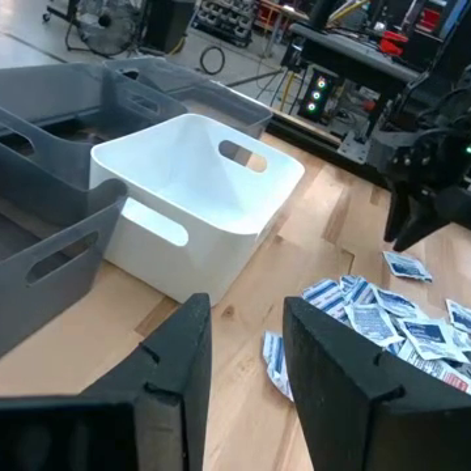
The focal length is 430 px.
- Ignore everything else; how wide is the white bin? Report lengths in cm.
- 13.9 centimeters
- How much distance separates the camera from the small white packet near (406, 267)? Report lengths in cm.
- 52.5 centimeters
